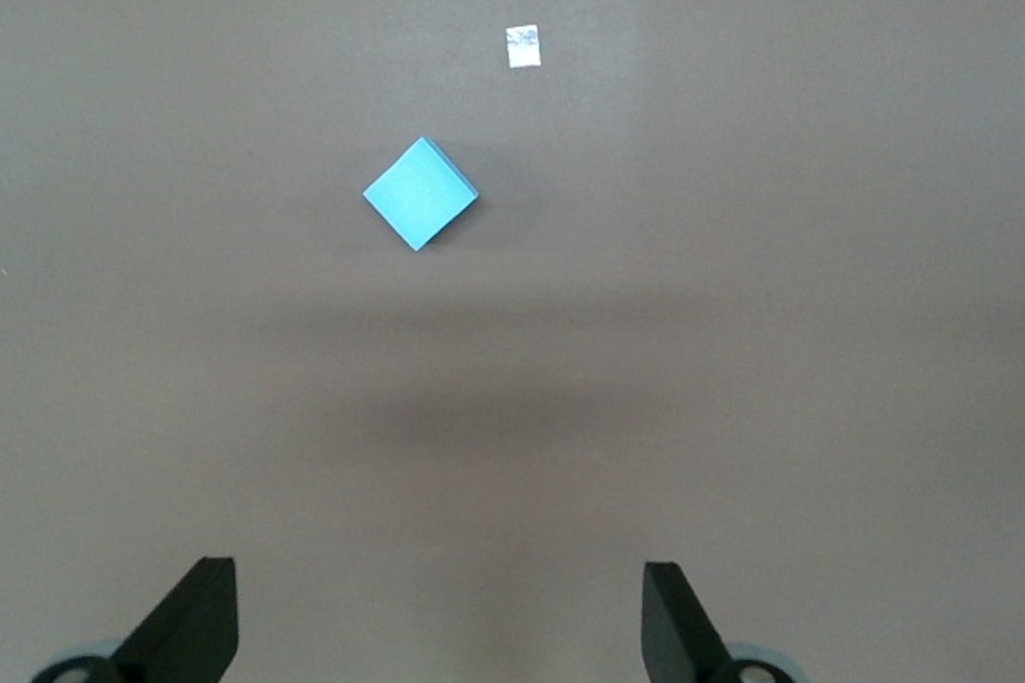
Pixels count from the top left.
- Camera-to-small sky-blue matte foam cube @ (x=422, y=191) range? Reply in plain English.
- About 51.2 cm from the camera.
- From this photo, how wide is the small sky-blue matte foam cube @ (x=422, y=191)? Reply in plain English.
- About 6.5 cm across.
